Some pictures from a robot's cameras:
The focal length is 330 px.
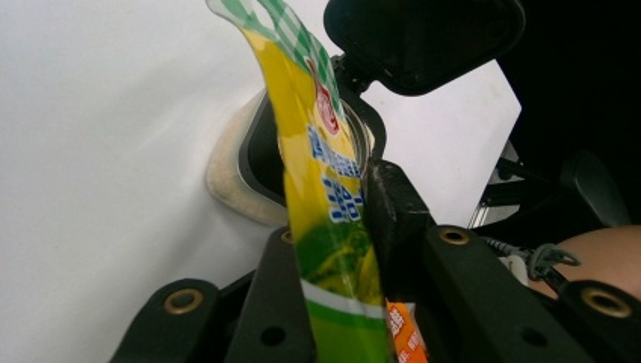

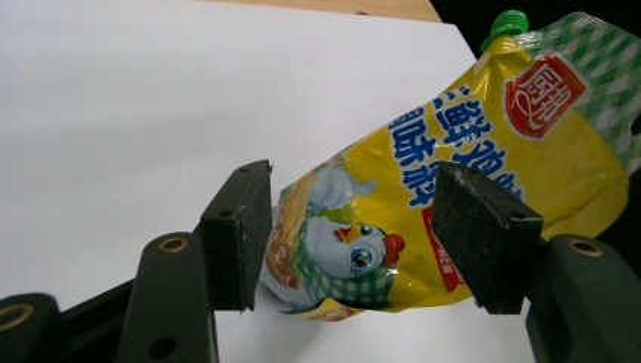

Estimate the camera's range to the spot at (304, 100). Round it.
The z-distance from the camera to the spot at (304, 100) is 12 in.
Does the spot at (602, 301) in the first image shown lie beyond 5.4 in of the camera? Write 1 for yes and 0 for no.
0
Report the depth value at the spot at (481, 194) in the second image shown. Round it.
The camera is separated from the spot at (481, 194) in the second image shown by 3 in.
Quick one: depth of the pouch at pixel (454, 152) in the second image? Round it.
The distance from the camera to the pouch at pixel (454, 152) in the second image is 6 in.
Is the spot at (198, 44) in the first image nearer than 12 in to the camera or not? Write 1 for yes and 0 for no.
1
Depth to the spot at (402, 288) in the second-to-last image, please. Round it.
Looking through the camera, the spot at (402, 288) in the second-to-last image is about 3 in away.
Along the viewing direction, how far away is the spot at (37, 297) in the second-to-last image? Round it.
The spot at (37, 297) in the second-to-last image sits 6 in from the camera.
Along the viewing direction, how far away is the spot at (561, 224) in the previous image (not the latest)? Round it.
The spot at (561, 224) in the previous image (not the latest) has a depth from the camera of 17 in.
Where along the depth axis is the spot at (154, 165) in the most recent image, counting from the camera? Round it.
The distance between the lens and the spot at (154, 165) in the most recent image is 8 in.
